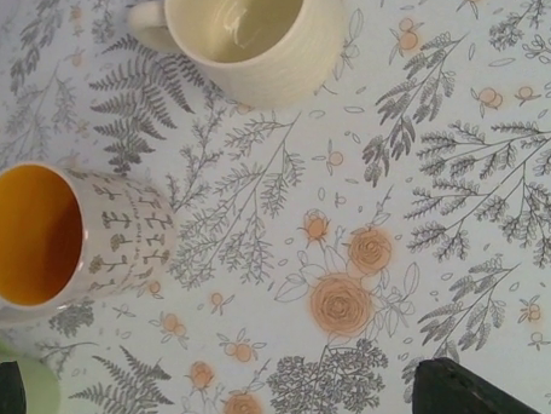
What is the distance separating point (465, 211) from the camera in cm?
34.1

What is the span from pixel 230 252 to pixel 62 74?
0.216 m

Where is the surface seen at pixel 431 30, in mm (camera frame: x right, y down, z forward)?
(99, -114, 350)

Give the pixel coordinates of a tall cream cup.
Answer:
(253, 6)

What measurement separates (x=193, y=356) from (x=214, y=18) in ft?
0.803

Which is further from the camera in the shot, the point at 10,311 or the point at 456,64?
the point at 456,64

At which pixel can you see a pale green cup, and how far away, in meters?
(39,396), 0.392 meters

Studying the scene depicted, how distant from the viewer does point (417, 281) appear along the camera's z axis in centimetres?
34.8

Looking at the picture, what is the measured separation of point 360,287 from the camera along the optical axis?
1.169ft

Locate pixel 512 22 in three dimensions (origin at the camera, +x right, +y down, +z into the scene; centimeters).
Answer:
(14.3, -11.3, 33.8)

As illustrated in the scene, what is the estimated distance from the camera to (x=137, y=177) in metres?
0.406

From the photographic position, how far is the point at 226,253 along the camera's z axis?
1.256ft

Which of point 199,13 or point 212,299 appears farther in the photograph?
point 212,299

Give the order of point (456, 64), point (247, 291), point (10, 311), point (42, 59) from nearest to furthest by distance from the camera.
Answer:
1. point (10, 311)
2. point (456, 64)
3. point (247, 291)
4. point (42, 59)

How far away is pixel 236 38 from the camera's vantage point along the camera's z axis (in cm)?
38.2

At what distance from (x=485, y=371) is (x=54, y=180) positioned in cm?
28.8

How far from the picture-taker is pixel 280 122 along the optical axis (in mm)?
376

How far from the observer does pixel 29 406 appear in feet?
1.241

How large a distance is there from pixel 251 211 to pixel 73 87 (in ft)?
0.634
